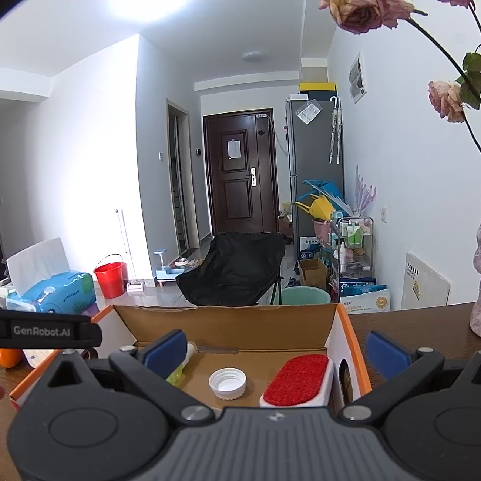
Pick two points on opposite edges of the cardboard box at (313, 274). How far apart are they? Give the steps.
True size ≈ 20.5 cm
Opposite edges: (300, 274), (327, 274)
Size in the image = 327 - 300 = 27 px
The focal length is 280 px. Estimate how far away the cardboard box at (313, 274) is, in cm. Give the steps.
Distance = focal length · true size / size in the image = 280 · 20.5 / 27 = 212.6 cm
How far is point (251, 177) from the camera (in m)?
4.337
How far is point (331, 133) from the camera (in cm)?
254.4
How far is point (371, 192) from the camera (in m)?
1.818
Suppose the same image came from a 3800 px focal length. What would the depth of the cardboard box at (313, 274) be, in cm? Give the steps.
Distance = focal length · true size / size in the image = 3800 · 20.5 / 27 = 2885.2 cm
